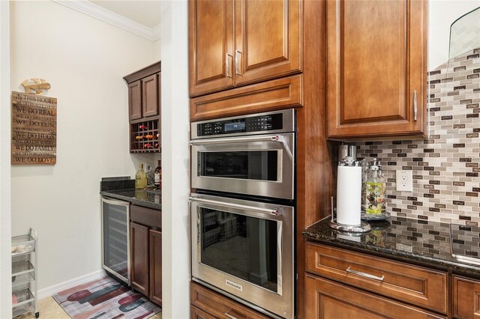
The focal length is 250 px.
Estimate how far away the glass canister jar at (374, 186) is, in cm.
140.6
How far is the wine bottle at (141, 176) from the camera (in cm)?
292.2
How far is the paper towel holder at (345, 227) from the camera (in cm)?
118.9
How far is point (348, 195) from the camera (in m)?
1.23
